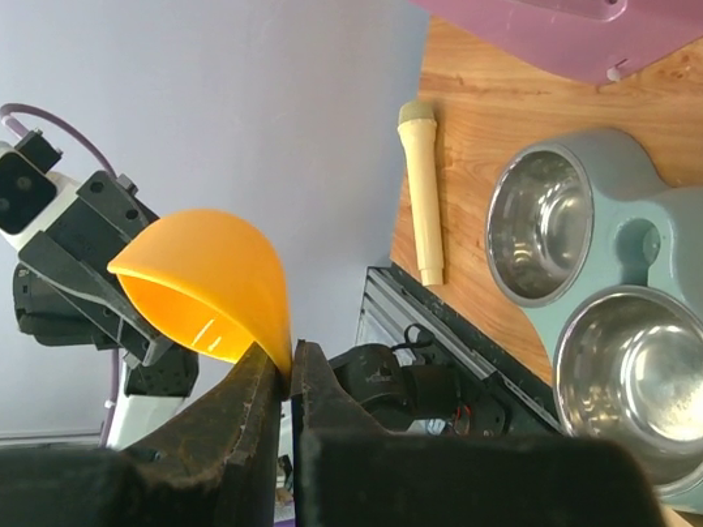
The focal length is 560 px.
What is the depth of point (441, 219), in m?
0.701
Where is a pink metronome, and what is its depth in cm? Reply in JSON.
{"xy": [587, 21], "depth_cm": 37.0}
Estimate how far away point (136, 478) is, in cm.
3.8
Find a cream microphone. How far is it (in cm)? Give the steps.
Position in the image: (419, 118)
Edge pixels: (415, 100), (425, 285)
Apparent size = √((425 - 415)² + (285 - 100)²) = 185 px
Actual size ≈ 23.3 cm
Depth = focal length × actual size / apparent size = 560 × 23.3 / 185 = 70.5 cm
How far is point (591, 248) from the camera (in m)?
0.396
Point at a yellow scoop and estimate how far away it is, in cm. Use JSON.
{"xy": [200, 274], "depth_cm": 11.8}
